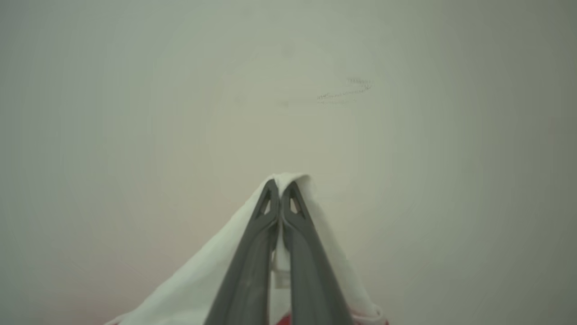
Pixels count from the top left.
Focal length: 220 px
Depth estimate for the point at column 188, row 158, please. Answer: Around 10.9 inches.
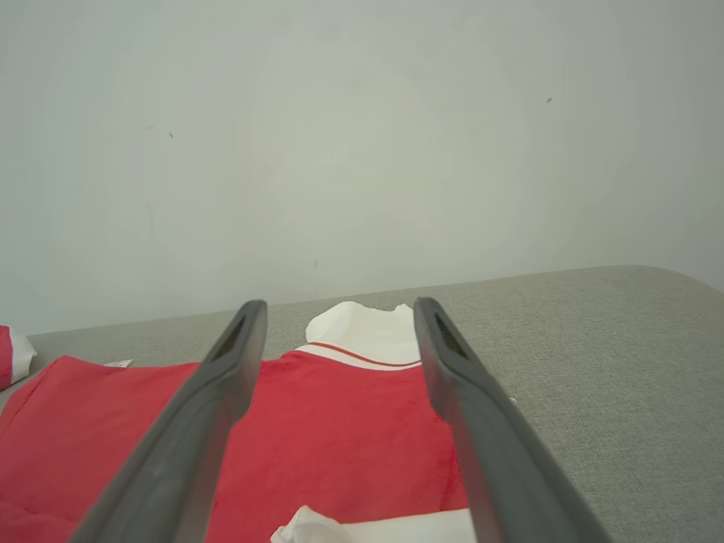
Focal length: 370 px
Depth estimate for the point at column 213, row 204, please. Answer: Around 24.7 inches.
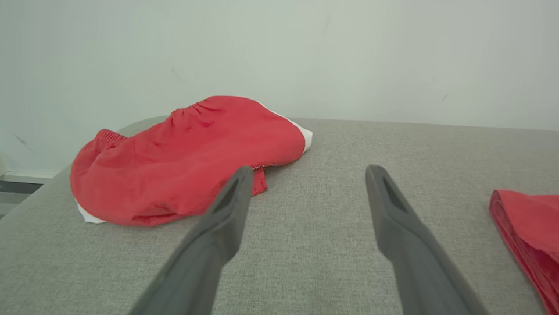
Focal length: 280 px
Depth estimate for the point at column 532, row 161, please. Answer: Around 12.3 inches.
